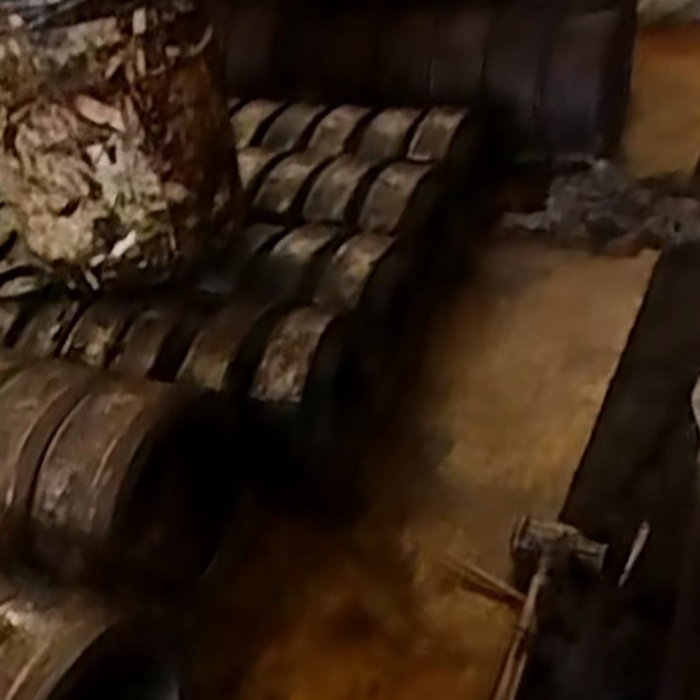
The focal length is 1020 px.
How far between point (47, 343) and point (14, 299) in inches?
2.88

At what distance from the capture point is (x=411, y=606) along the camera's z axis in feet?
3.65

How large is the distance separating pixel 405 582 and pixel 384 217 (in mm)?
491

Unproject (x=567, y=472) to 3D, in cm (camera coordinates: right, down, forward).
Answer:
(24.5, 13.8, 115.2)

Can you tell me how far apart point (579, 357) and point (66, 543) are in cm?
72.0

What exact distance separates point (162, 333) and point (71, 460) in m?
0.27

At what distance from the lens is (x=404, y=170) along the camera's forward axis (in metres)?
1.38

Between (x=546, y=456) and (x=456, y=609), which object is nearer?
(x=456, y=609)

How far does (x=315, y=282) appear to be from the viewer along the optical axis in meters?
1.16

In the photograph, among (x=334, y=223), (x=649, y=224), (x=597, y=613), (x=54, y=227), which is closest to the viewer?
(x=597, y=613)

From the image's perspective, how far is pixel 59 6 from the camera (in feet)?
3.09

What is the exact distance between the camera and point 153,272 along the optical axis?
46.28 inches

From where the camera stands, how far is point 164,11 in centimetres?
99.4

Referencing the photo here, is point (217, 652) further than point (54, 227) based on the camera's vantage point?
No

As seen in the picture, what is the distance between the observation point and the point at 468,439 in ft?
3.97

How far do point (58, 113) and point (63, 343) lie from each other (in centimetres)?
27.6

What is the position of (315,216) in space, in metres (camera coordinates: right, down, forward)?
(-0.045, -0.176, 1.353)

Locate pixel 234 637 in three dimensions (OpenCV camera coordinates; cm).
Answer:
(-11.5, 28.5, 101.2)

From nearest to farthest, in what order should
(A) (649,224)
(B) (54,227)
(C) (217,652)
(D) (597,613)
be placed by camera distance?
(D) (597,613) → (C) (217,652) → (B) (54,227) → (A) (649,224)

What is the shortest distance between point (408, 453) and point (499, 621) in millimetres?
270

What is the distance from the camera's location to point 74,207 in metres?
1.10

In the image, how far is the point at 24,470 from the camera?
91.4cm

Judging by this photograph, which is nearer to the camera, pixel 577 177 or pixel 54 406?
pixel 54 406
